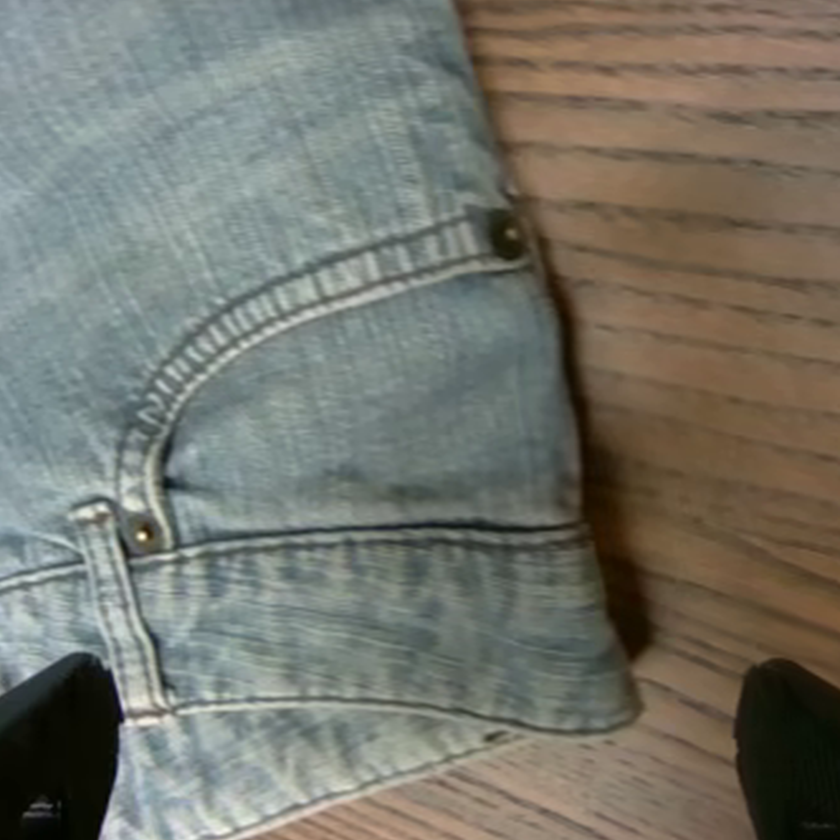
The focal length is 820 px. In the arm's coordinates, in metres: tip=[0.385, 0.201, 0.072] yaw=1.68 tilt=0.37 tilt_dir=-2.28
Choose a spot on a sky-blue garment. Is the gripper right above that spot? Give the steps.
Sky-blue garment: pixel (92, 358)
Going straight down, the gripper lands at: (518, 522)
Error right in the picture: about -0.097 m
Error up in the picture: about 0.029 m
Picture right, in the arm's axes = (cos(yaw), sin(yaw)) = (cos(1.68), sin(1.68)) = (-0.109, 0.994)
Picture up, in the arm's axes = (-sin(yaw), cos(yaw)) = (-0.994, -0.109)
Move = error right * picture right + error up * picture up = -0.097 * (-0.109, 0.994) + 0.029 * (-0.994, -0.109) = (-0.018, -0.100) m
New position = tip + move = (0.385, 0.201) + (-0.018, -0.100) = (0.367, 0.101) m
Distance to move = sqrt((-0.018)^2 + (-0.100)^2) = 0.102 m
Lined up (within 0.02 m)? 0.102 >= 0.02, so no
